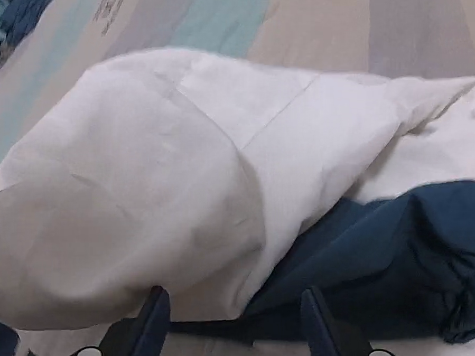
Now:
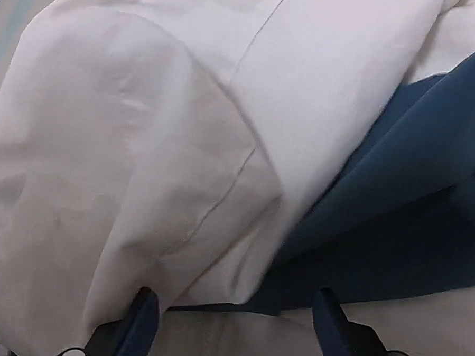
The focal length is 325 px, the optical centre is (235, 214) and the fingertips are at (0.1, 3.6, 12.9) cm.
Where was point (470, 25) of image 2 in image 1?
[416, 151]
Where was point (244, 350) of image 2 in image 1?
out of view
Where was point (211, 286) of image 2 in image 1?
[214, 302]
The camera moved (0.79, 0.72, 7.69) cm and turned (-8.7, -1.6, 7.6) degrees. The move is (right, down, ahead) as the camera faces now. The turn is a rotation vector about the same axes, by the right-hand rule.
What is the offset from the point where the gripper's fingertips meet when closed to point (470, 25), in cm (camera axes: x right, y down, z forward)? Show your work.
In image 1: (416, 151)
Lens distortion: too large to triangulate
Depth ~ 13.9 cm
Right of the camera ~ 14.9 cm
Down from the camera ~ -12.0 cm
From the fingertips = (right, down, depth) - fingertips = (14.9, -12.0, 13.9) - (0.1, 3.6, 12.9) = (14.8, -15.6, 1.0) cm
Between the fingers? no
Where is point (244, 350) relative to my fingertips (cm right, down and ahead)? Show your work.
In image 1: out of view, so can't triangulate
Depth ~ 15.5 cm
Right of the camera ~ 0.4 cm
Down from the camera ~ 6.9 cm
From the fingertips = (right, down, depth) - fingertips = (0.4, 6.9, 15.5) - (0.1, 3.6, 12.9) = (0.3, 3.3, 2.6) cm
Between the fingers? no
